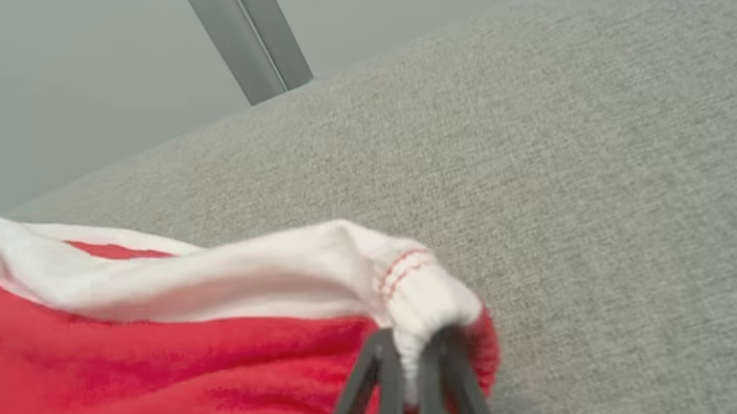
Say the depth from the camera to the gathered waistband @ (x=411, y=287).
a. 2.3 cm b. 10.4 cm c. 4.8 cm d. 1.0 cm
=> b.
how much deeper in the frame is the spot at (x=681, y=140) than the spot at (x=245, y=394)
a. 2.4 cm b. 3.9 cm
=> b.
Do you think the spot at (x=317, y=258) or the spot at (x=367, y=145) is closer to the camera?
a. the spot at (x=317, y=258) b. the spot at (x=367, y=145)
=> a.
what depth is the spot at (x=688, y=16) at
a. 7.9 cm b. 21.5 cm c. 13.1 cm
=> b.
